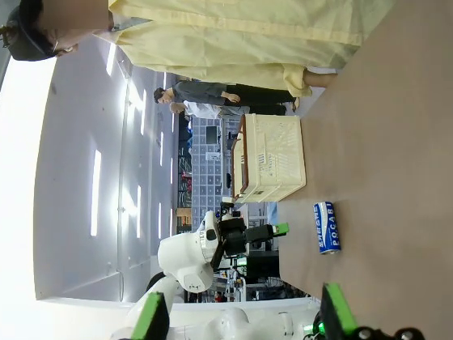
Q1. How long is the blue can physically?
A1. 5.0 inches

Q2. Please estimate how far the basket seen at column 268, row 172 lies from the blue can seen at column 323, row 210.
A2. 9.7 inches

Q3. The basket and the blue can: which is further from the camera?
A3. the basket

